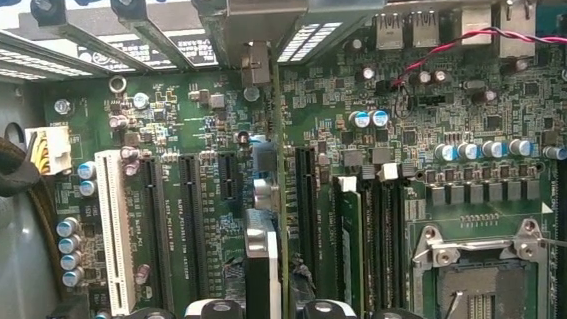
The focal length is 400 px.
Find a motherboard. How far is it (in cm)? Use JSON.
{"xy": [408, 196], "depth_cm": 21.4}
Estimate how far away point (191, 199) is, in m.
0.210
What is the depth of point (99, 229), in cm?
21.3
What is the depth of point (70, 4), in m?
0.098
